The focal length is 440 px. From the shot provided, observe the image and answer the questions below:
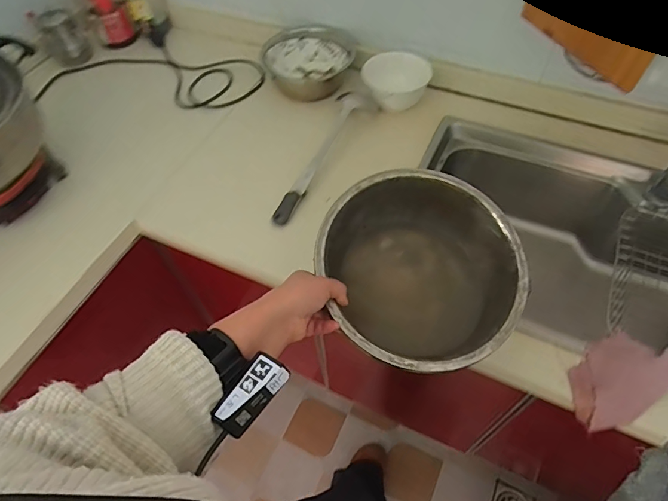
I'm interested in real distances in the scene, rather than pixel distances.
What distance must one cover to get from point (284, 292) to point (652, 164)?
0.813 meters

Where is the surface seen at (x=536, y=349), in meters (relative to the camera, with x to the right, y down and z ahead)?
(0.296, 0.144, 0.641)

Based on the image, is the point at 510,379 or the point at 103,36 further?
the point at 103,36

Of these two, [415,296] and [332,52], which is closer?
[415,296]

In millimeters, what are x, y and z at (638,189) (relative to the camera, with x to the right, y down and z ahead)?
(560, -113, 808)

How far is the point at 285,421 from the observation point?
1.295 m

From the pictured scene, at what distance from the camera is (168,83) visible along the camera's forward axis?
3.305 ft

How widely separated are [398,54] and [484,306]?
0.576 meters

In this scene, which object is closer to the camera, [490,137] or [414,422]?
[490,137]

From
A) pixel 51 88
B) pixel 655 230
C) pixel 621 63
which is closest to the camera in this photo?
pixel 621 63

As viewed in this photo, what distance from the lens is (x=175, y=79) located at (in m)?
1.019

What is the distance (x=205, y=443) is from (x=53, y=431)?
0.120 meters

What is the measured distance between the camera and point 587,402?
0.585 metres

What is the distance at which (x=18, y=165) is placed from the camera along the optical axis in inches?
28.69

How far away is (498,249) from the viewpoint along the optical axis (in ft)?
1.805

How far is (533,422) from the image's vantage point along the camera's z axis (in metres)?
1.240

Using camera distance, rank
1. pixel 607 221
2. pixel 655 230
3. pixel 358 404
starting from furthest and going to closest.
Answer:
pixel 358 404 → pixel 607 221 → pixel 655 230

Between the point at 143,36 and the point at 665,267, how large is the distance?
4.154 feet

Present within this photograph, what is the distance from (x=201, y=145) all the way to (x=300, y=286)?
596mm

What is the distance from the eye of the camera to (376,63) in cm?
89.8

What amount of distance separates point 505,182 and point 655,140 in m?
0.278

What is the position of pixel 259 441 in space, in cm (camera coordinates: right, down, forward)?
(-21.4, 54.8, 126.0)

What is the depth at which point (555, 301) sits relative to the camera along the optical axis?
0.933m
